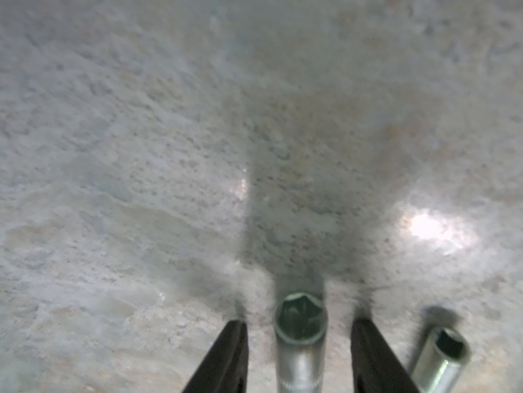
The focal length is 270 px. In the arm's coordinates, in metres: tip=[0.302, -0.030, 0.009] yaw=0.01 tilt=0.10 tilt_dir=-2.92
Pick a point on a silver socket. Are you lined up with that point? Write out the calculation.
Silver socket: pixel (299, 353)
Going straight down, the gripper lands at: (299, 334)
Offset right in the image ≈ 0.001 m
Offset up in the image ≈ 0.009 m (measured parallel to the ground, though from here the point appears below the landing spot)
Image right, in the arm's axes = (cos(yaw), sin(yaw)) = (cos(0.01), sin(0.01)) = (1.000, 0.010)
Image up, in the arm's axes = (-sin(yaw), cos(yaw)) = (-0.010, 1.000)
Move = offset right × image right + offset up × image up = 0.001 × (1.000, 0.010) + 0.009 × (-0.010, 1.000) = (0.001, 0.009) m
Target = tip + move = (0.302, -0.030) + (0.001, 0.009) = (0.303, -0.021) m
Length of the move = √(0.001² + 0.009²) = 0.009 m
Lined up (within 0.02 m)? 0.009 < 0.02, so yes
